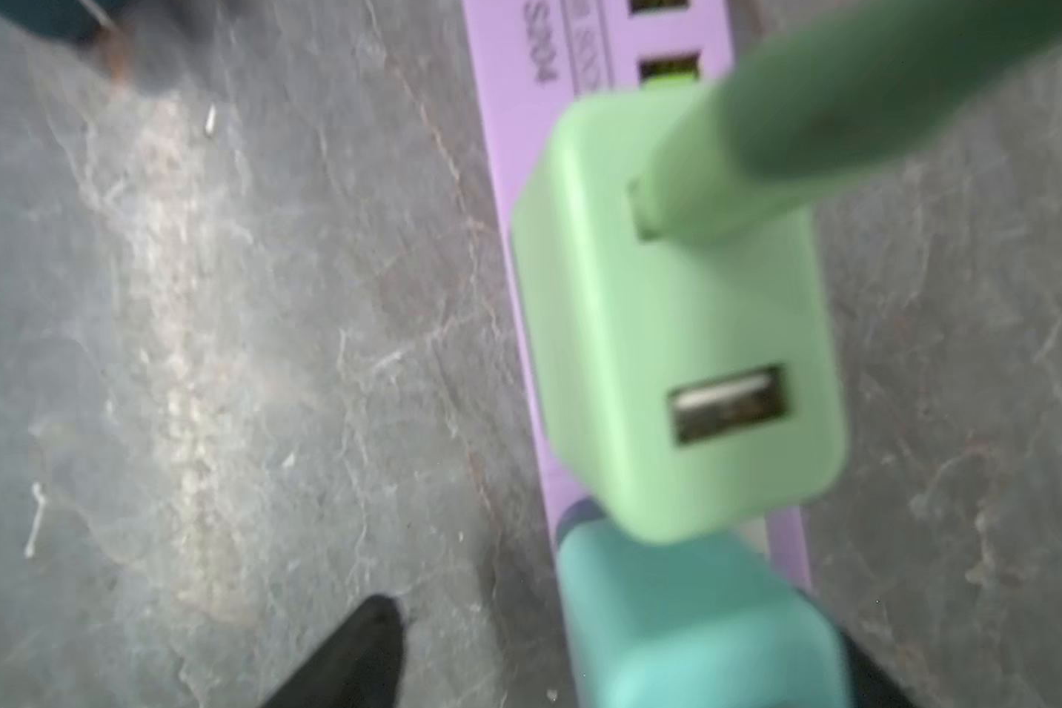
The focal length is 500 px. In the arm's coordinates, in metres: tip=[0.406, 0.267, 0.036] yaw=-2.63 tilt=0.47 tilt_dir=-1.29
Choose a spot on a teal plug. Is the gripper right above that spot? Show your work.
Teal plug: at (694, 643)
Spot straight below the gripper: (562, 546)
Gap right in the picture ~ 0.007 m
Gap up in the picture ~ 0.023 m, after correcting for the viewing angle (in raw pixels, the point is below the landing spot)
Picture right, in the arm's axes = (cos(yaw), sin(yaw)) = (cos(-2.63), sin(-2.63)) = (-0.872, -0.490)
Picture up, in the arm's axes = (-sin(yaw), cos(yaw)) = (0.490, -0.872)
Move = gap right * picture right + gap up * picture up = 0.007 * (-0.872, -0.490) + 0.023 * (0.490, -0.872) = (0.005, -0.023) m
Target = tip + move = (0.406, 0.267) + (0.005, -0.023) = (0.411, 0.244) m
Length of the move = sqrt(0.005**2 + (-0.023)**2) = 0.024 m
Lined up (within 0.02 m)? 0.024 >= 0.02, so no
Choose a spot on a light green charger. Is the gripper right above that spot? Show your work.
Light green charger: at (679, 319)
Spot straight below the gripper: (562, 546)
Gap right in the picture ~ 0.004 m
Gap up in the picture ~ 0.052 m
Picture right, in the arm's axes = (cos(yaw), sin(yaw)) = (cos(-2.63), sin(-2.63)) = (-0.872, -0.490)
Picture up, in the arm's axes = (-sin(yaw), cos(yaw)) = (0.490, -0.872)
Move = gap right * picture right + gap up * picture up = 0.004 * (-0.872, -0.490) + 0.052 * (0.490, -0.872) = (0.022, -0.047) m
Target = tip + move = (0.406, 0.267) + (0.022, -0.047) = (0.428, 0.220) m
Length of the move = sqrt(0.022**2 + (-0.047)**2) = 0.052 m
Lined up (within 0.02 m)? 0.052 >= 0.02, so no
